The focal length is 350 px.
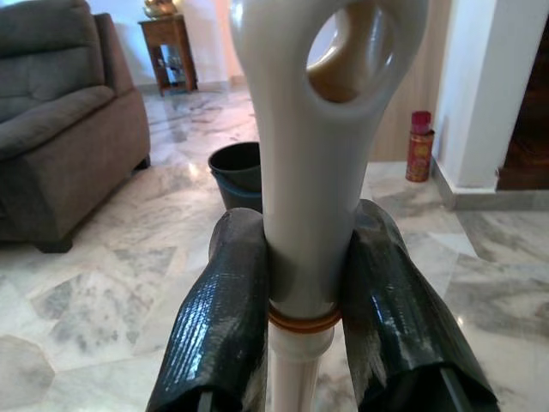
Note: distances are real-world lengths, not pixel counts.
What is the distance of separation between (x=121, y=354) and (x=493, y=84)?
141.3 centimetres

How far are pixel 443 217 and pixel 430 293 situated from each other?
142.7cm

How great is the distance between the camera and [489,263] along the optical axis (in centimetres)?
112.7

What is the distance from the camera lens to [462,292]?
41.30 inches

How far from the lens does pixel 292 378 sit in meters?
0.121

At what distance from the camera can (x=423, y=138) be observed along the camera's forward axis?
1.471 m

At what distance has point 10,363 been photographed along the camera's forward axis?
3.368ft

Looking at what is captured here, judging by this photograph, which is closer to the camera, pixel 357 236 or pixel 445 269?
pixel 357 236

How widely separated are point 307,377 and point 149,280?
4.088 feet

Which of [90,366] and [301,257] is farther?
[90,366]

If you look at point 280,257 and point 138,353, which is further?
point 138,353

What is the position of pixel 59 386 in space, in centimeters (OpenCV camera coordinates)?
(-59.8, 50.0, 95.1)

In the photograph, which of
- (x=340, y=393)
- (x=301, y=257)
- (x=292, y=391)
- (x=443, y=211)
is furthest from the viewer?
(x=443, y=211)

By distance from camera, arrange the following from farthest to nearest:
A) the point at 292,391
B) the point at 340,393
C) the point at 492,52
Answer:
the point at 492,52 → the point at 340,393 → the point at 292,391

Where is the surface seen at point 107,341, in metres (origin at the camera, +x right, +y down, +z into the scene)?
(-0.517, 0.417, 1.057)

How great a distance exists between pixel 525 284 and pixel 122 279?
133.8cm

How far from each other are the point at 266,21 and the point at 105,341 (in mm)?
1199

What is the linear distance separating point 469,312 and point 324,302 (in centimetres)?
108.5

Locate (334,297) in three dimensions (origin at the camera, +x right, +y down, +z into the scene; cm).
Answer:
(1.5, 2.4, 9.0)

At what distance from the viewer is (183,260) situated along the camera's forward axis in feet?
4.357

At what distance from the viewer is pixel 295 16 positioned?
0.082m

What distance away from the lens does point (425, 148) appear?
58.73 inches

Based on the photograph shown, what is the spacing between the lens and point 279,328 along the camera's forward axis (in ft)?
0.307
